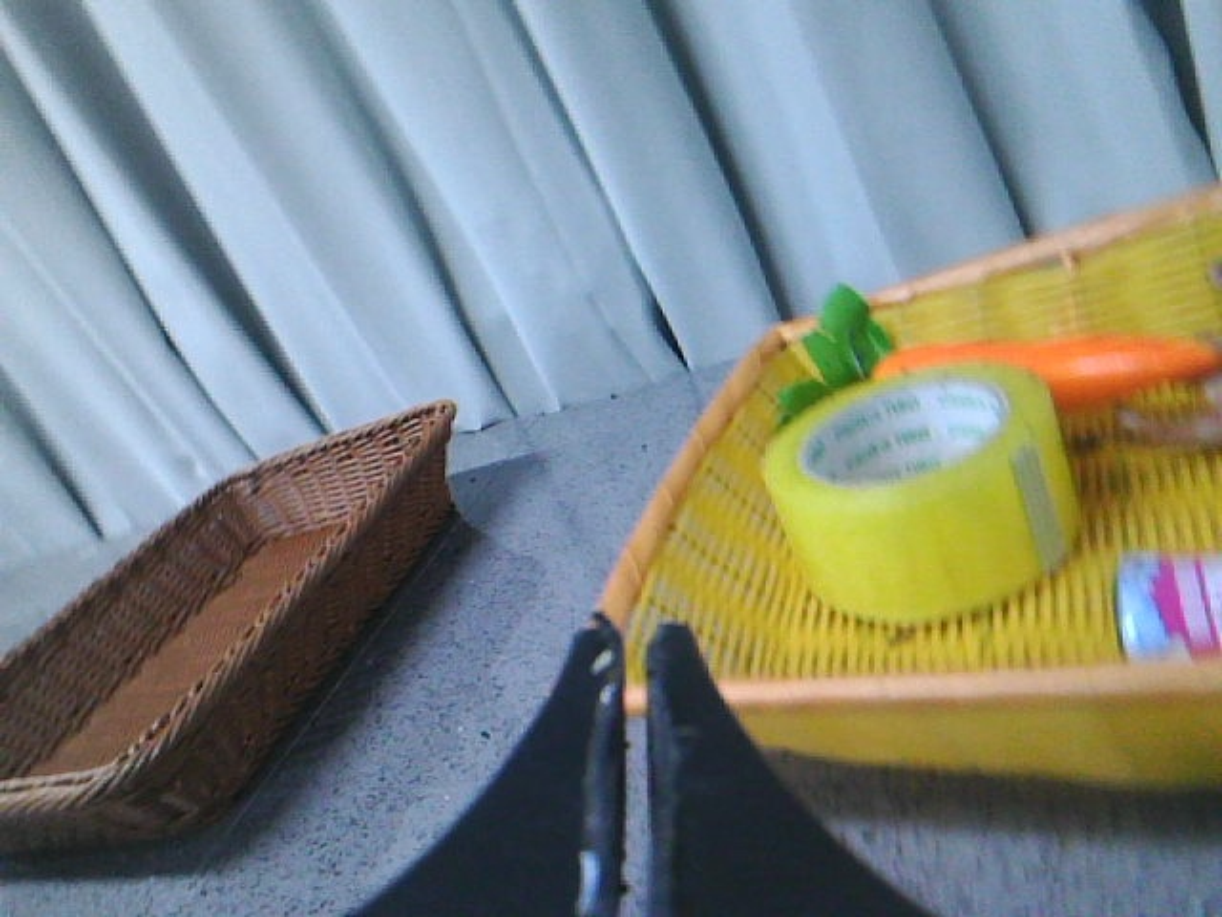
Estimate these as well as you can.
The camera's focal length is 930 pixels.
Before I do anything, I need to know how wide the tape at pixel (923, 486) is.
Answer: ~10 centimeters.
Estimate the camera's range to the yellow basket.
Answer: ~21 centimeters.
